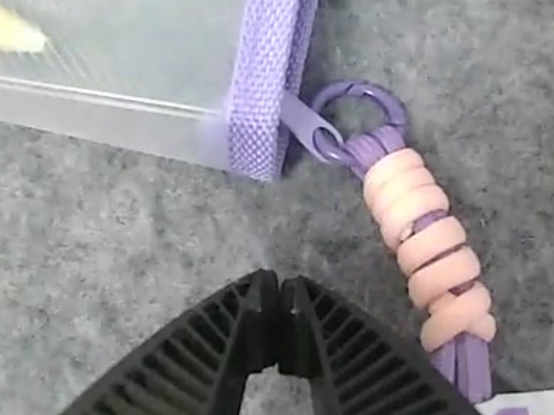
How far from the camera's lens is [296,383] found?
0.135 meters

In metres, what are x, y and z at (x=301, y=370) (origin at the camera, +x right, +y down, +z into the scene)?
(0.005, 0.030, 0.118)

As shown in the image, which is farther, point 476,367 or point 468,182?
point 468,182

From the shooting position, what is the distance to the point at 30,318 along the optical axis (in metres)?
0.143

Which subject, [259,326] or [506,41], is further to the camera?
[506,41]

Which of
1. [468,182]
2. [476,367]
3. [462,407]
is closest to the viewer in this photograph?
[462,407]

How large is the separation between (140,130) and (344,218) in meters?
0.050

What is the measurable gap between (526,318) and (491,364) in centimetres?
1.2

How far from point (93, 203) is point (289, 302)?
54mm

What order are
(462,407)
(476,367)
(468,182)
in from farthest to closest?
(468,182)
(476,367)
(462,407)

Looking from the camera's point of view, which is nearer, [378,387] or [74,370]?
[378,387]

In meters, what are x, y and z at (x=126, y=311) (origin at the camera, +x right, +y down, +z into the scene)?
(-0.032, 0.022, 0.141)

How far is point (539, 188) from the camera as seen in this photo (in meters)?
0.135

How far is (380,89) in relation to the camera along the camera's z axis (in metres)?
0.140

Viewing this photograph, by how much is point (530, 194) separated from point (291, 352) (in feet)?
0.204

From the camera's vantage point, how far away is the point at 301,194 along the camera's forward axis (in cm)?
14.0

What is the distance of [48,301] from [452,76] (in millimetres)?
101

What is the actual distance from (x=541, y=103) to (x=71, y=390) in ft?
0.390

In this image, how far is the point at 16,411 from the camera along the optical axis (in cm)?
14.0

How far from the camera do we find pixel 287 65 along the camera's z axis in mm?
125

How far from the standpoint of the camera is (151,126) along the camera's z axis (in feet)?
0.479

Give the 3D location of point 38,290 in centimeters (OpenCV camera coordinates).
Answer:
(-5.1, 1.8, 14.3)

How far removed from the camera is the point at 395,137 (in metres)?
0.134
